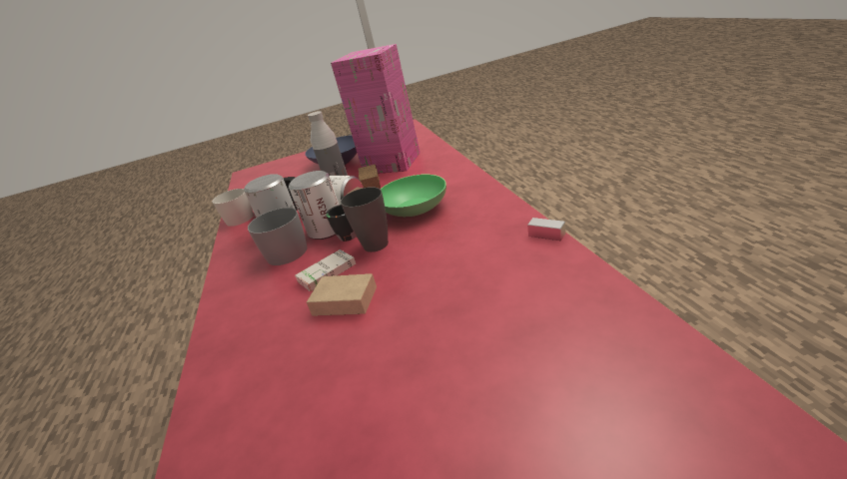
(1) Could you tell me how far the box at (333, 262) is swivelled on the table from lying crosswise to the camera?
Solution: About 41 deg.
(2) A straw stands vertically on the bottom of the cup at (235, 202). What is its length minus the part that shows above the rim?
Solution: About 5 cm.
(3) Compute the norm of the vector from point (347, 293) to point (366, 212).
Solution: About 14 cm.
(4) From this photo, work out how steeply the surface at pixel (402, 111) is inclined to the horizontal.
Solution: About 90 deg.
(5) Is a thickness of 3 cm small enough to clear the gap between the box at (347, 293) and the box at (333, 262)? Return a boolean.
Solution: False
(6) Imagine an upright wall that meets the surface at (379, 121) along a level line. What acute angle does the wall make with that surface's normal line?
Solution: About 90 deg.
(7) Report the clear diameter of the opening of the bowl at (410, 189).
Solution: About 13 cm.
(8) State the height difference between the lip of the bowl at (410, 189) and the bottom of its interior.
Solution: About 4 cm.
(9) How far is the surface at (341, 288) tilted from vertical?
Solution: About 90 deg.
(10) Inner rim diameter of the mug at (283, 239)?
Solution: About 8 cm.
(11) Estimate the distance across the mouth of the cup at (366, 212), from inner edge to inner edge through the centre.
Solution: About 7 cm.
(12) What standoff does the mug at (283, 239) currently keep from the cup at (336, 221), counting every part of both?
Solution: About 5 cm.
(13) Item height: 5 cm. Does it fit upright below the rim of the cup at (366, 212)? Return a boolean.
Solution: True
